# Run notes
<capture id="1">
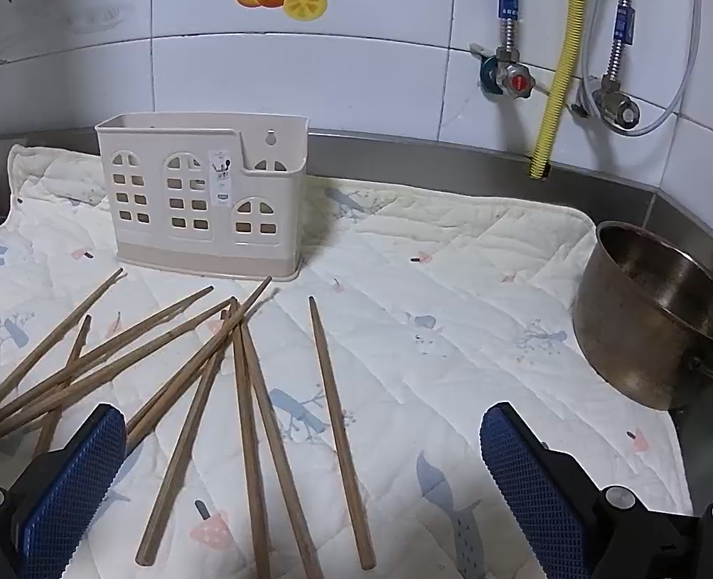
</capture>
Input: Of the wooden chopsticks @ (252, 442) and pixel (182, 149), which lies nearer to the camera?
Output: the wooden chopsticks @ (252, 442)
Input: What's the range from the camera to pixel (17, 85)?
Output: 40.3 cm
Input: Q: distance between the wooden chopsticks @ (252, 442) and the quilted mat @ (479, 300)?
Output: 25.7 cm
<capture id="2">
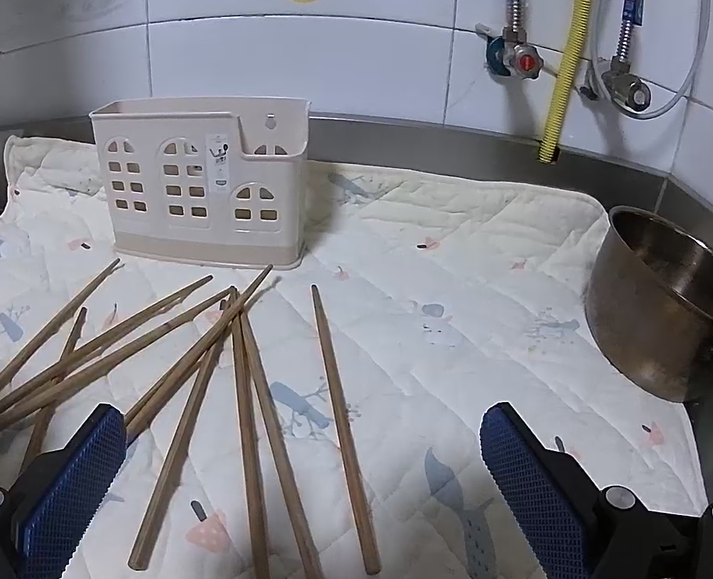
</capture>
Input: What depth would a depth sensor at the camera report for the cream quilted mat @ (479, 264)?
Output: 42.7 cm
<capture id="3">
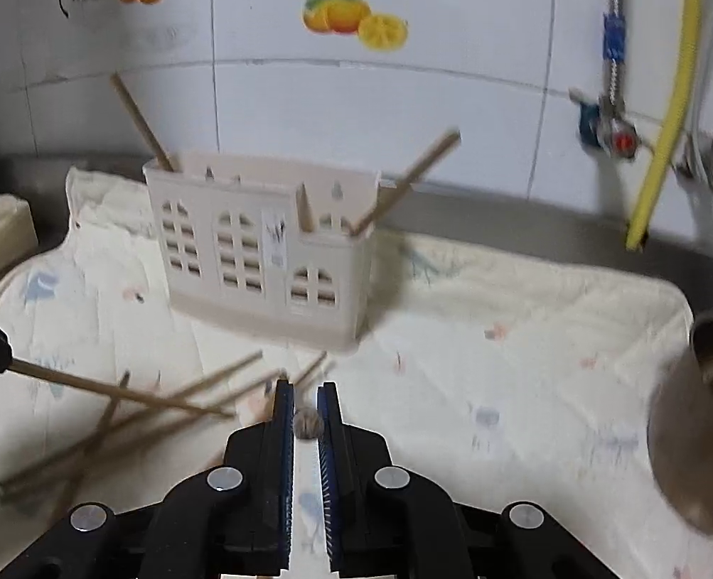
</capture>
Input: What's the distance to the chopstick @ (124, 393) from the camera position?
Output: 29.1 cm
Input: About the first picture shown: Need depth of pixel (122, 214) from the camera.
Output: 37.3 cm
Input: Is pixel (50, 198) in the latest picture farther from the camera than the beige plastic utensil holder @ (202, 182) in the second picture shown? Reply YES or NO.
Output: YES
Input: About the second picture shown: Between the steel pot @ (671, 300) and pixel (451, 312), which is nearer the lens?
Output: the steel pot @ (671, 300)
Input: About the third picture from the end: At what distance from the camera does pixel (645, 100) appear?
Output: 41.6 cm
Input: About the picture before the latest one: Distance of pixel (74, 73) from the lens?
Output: 40.0 cm
